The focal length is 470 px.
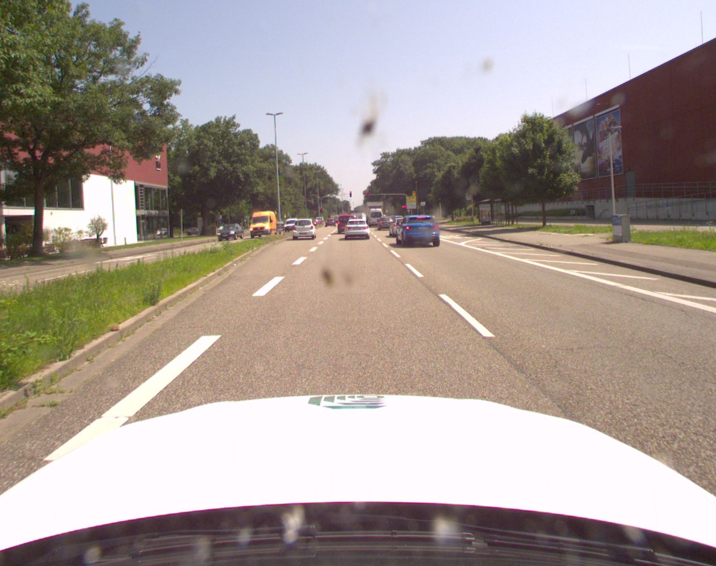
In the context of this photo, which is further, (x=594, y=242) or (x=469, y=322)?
(x=594, y=242)

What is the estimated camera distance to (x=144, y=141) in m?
28.5

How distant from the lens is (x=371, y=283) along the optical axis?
35.8 ft

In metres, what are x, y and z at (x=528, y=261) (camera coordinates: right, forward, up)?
(5.09, 14.32, 0.67)

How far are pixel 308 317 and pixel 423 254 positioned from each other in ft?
37.7

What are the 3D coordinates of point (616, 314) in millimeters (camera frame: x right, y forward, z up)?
(3780, 7148, -422)

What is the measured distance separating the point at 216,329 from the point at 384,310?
2.62m

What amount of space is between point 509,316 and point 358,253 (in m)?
12.7

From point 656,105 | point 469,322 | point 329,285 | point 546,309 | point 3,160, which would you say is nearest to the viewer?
point 469,322

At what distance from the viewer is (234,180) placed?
60.3m

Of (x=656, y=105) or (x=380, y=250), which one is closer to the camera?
(x=380, y=250)

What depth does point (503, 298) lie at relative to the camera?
28.2 ft

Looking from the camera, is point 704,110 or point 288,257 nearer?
point 288,257

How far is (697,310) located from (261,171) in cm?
5925

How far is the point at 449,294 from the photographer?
9130 mm

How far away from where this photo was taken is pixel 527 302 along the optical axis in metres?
8.18

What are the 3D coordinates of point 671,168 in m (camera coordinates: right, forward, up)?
(24.64, 36.94, 8.95)

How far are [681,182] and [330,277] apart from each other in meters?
35.8

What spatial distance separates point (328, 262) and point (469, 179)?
35607 millimetres

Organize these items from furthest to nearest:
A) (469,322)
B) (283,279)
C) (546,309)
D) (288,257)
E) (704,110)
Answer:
(704,110)
(288,257)
(283,279)
(546,309)
(469,322)

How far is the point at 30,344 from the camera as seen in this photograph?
426 cm

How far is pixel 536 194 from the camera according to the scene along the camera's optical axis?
3239 cm

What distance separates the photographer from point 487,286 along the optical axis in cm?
1007
